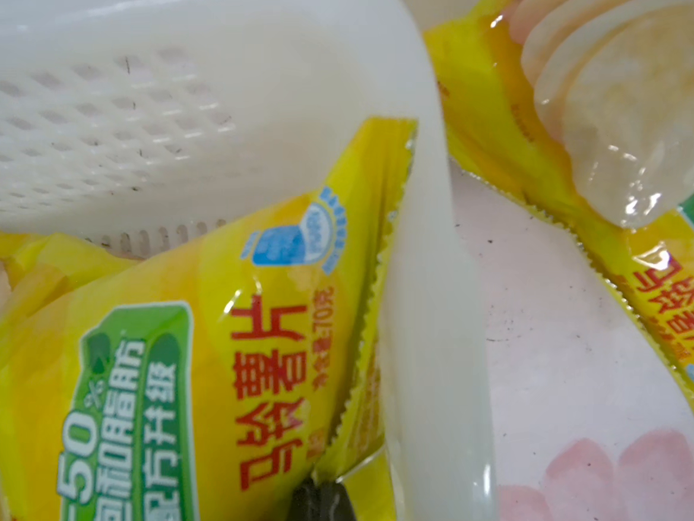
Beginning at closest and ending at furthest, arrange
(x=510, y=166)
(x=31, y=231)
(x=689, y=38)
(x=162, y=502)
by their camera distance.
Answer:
(x=162, y=502) → (x=689, y=38) → (x=510, y=166) → (x=31, y=231)

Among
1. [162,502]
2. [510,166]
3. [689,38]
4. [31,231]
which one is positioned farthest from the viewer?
[31,231]

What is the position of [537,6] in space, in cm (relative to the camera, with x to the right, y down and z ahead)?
(5.2, -6.6, 11.9)

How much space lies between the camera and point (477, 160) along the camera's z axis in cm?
14.4

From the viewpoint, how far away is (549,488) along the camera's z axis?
0.629ft

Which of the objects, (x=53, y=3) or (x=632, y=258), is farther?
(x=632, y=258)

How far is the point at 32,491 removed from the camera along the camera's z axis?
8.1cm

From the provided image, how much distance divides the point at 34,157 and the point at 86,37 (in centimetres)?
6.5

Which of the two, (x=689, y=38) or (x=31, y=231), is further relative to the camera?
(x=31, y=231)

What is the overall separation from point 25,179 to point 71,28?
0.085 m

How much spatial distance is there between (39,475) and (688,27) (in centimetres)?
18.6

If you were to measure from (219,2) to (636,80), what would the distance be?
4.28 inches

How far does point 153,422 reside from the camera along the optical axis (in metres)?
0.075

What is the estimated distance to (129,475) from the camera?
75mm

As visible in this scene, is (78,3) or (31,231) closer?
(78,3)

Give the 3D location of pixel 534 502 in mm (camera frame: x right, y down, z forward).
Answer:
(88, 108, 193)

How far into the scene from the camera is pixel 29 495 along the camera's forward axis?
82 millimetres

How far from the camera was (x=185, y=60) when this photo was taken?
0.092m

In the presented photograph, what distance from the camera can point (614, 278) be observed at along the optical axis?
0.457 feet

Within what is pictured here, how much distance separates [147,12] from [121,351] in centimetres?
6.4

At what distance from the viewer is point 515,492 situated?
19.2 centimetres

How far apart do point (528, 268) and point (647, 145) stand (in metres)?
0.071

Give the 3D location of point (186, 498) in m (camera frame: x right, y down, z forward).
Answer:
(-0.032, 0.044, 0.074)
